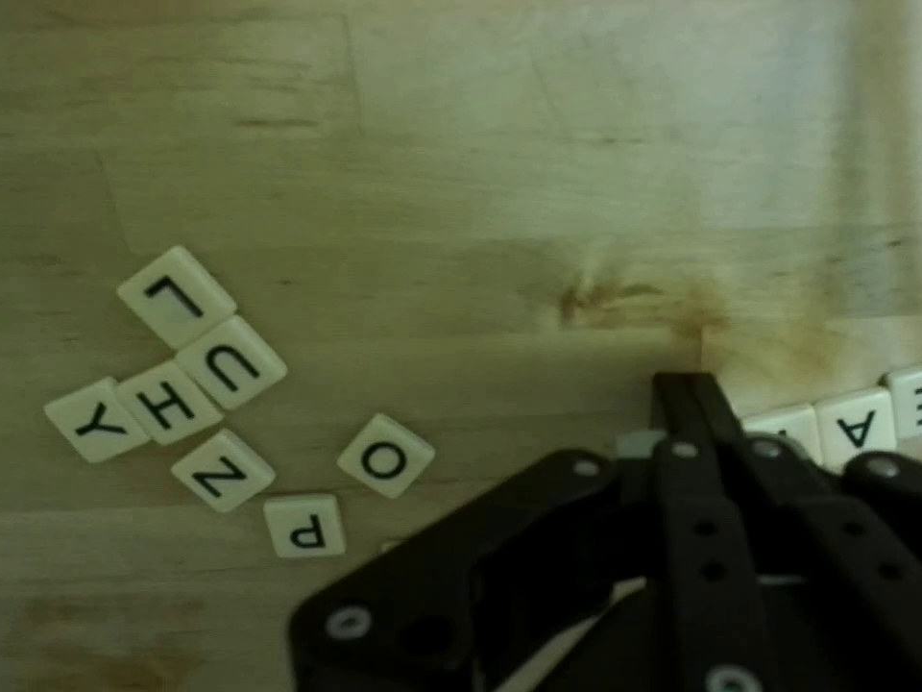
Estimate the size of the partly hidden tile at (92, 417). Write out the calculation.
True size: about 1.8 cm
Opposite edges: (77, 391), (115, 455)
Size in pixels = sqrt((115 - 77)^2 + (455 - 391)^2) = 74 px
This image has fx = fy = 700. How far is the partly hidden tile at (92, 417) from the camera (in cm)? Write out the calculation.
Depth = focal length * true size / size in pixels = 700 * 1.8 / 74 = 17.0 cm
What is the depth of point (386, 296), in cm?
16.3
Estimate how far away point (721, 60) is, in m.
0.143
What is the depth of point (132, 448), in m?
0.180
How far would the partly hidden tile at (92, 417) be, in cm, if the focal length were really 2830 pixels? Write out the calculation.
Depth = focal length * true size / size in pixels = 2830 * 1.8 / 74 = 68.8 cm
